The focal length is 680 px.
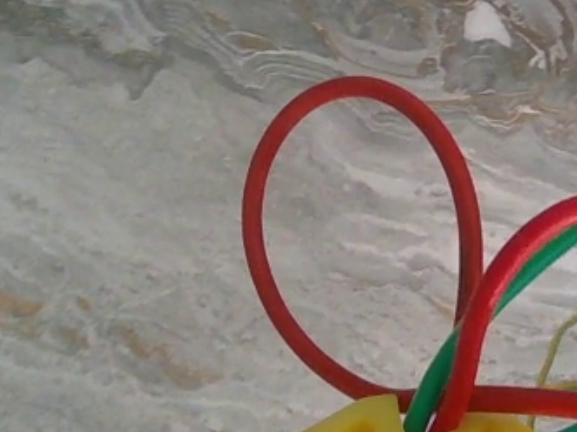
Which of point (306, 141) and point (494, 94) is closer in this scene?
point (306, 141)

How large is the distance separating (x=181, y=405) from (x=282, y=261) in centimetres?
5.2

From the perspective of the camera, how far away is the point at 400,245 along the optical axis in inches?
9.30

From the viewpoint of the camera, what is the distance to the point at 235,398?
0.706 ft

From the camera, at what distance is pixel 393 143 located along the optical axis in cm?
24.0

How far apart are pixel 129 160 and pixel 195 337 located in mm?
57

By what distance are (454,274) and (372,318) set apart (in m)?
0.035

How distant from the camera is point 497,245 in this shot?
24.8 cm

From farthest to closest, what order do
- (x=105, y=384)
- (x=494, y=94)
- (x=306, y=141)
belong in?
(x=494, y=94), (x=306, y=141), (x=105, y=384)

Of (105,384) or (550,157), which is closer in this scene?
(105,384)

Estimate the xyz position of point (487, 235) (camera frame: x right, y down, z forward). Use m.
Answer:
(0.074, 0.007, 0.247)

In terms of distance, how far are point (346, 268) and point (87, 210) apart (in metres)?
0.082

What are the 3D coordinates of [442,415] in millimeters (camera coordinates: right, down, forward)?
(19, 24, 81)

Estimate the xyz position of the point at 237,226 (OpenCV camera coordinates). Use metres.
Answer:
(-0.015, 0.003, 0.221)

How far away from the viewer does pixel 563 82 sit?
10.43 inches

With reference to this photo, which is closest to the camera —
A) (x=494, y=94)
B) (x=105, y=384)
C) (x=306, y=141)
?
(x=105, y=384)

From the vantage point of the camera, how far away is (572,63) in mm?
267

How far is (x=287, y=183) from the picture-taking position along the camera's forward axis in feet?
0.744

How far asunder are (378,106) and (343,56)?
0.021m

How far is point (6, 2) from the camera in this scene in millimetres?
208

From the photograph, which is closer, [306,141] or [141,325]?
[141,325]

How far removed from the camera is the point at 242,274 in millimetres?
220

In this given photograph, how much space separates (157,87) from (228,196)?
40mm
